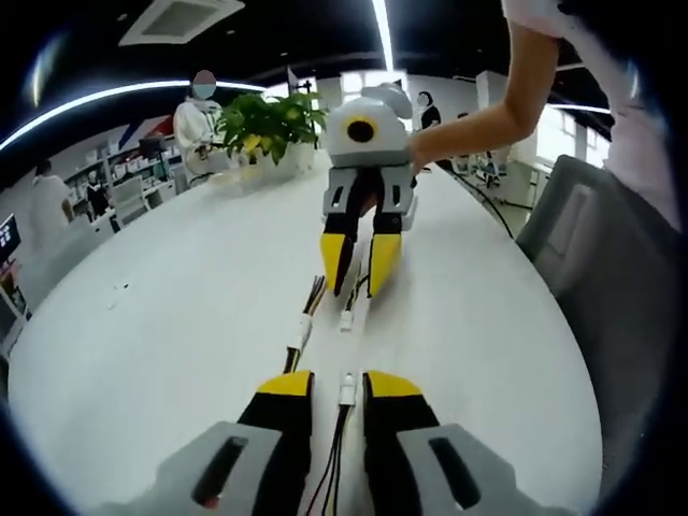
Where in the image can you see the white counter?

(x=161, y=323)

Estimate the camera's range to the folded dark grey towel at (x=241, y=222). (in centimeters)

This image doesn't seem to have a folded dark grey towel in it.

